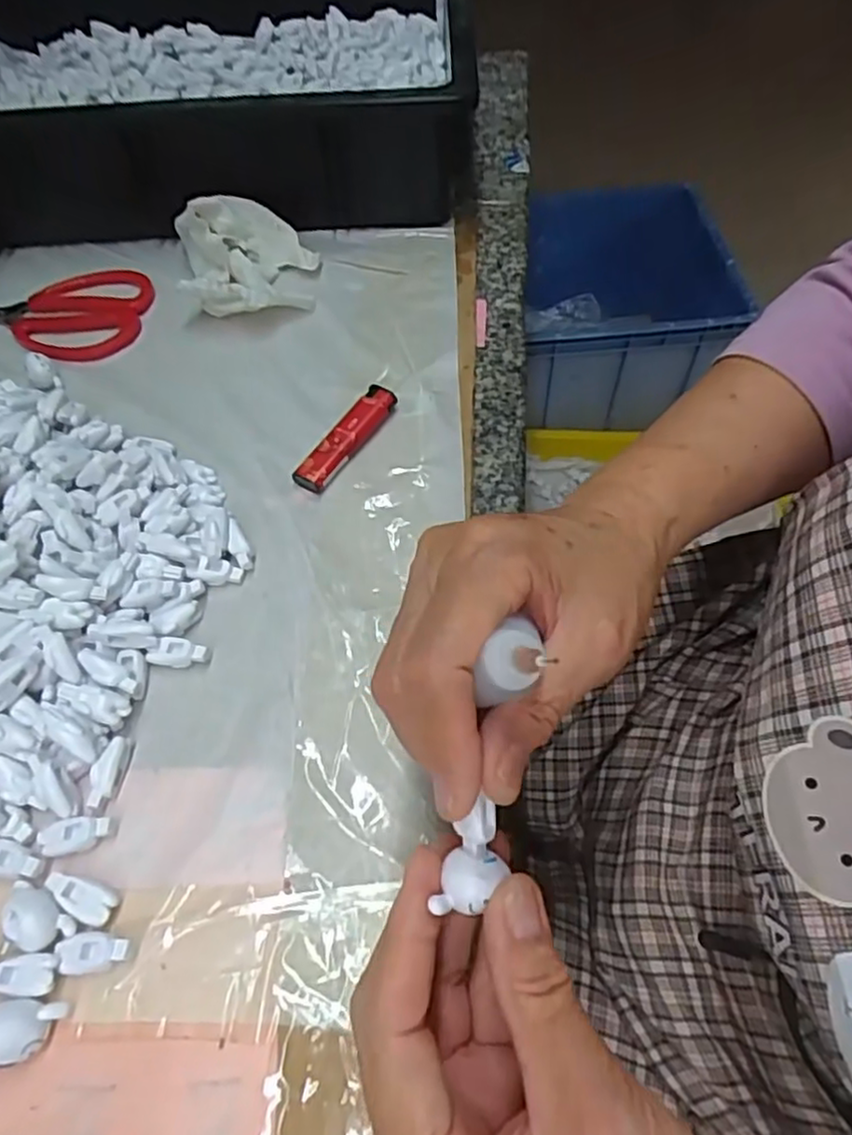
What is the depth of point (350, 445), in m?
0.365
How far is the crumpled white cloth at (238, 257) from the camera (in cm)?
44.3
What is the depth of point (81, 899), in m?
0.249
